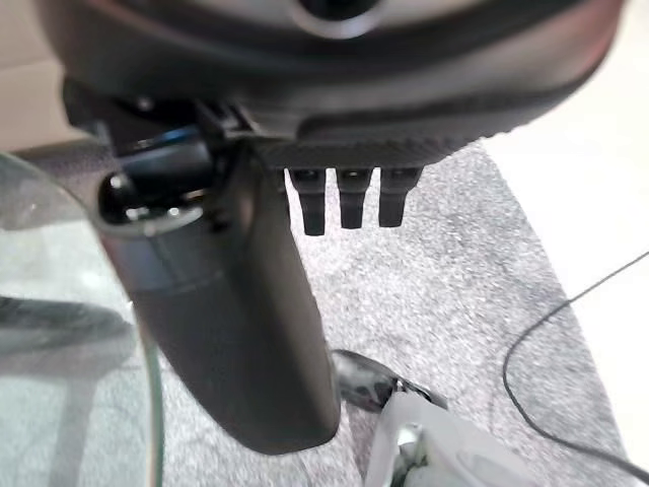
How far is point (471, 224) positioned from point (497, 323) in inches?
6.69

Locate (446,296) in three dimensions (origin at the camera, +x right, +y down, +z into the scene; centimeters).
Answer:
(20.2, 7.1, 49.3)

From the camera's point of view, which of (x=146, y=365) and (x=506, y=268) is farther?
(x=506, y=268)

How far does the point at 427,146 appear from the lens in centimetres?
7.5

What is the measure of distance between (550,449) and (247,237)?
55.2 centimetres

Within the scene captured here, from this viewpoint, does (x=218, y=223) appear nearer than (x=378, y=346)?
Yes

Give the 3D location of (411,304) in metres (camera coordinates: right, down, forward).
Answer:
(0.144, 0.084, 0.491)

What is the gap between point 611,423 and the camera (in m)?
0.419

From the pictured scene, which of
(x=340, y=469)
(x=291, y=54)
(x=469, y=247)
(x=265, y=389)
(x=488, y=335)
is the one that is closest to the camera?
(x=291, y=54)

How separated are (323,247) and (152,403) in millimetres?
400

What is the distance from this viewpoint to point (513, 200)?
55.2 centimetres

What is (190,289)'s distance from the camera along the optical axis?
0.190 ft

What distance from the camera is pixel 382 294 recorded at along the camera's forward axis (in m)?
0.498

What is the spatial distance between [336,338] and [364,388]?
0.082 m

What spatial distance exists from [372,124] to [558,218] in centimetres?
63.1

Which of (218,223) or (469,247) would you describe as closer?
(218,223)

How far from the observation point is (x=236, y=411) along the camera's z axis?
0.252 feet

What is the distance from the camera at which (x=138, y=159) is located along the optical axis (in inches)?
2.13

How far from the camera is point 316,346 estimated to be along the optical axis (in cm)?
8.4

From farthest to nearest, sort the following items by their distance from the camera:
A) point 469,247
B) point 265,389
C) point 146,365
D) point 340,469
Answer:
point 469,247
point 340,469
point 146,365
point 265,389

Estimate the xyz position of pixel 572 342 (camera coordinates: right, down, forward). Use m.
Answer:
(0.380, 0.136, 0.461)

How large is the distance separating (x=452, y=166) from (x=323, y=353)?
583mm

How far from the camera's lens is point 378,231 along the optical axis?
0.535 meters
